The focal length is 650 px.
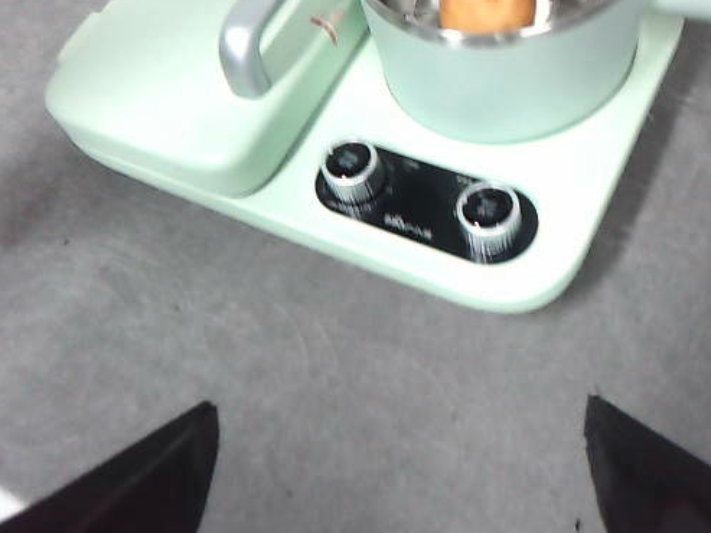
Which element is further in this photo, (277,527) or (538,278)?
(277,527)

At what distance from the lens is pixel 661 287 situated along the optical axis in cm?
36.7

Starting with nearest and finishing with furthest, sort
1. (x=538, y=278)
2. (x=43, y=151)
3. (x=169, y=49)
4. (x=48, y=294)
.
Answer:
(x=538, y=278) < (x=169, y=49) < (x=48, y=294) < (x=43, y=151)

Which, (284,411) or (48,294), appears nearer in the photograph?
(284,411)

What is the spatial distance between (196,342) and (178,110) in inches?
5.70

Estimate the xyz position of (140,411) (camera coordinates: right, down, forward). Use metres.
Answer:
(-0.132, 0.090, 0.413)

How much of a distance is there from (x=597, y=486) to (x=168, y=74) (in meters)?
0.372

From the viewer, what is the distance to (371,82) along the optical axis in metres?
0.416

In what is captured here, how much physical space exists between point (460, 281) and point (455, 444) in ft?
0.301

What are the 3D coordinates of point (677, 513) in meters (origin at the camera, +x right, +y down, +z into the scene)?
(0.043, 0.033, 0.085)

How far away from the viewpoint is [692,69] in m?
0.426

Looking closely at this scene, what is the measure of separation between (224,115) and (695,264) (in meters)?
0.288

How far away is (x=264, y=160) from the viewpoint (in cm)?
38.8

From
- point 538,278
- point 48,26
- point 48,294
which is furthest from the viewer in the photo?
point 48,26

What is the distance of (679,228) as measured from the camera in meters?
0.380

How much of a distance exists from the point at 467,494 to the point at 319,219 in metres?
0.174

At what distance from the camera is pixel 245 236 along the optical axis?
0.454 m

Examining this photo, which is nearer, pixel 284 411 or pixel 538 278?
pixel 538 278

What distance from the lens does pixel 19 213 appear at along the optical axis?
1.677ft

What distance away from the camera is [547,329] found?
373 mm

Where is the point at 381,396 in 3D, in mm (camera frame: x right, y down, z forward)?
(15, 76, 379)

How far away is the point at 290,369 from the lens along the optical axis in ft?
1.316

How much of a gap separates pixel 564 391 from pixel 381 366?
106 mm
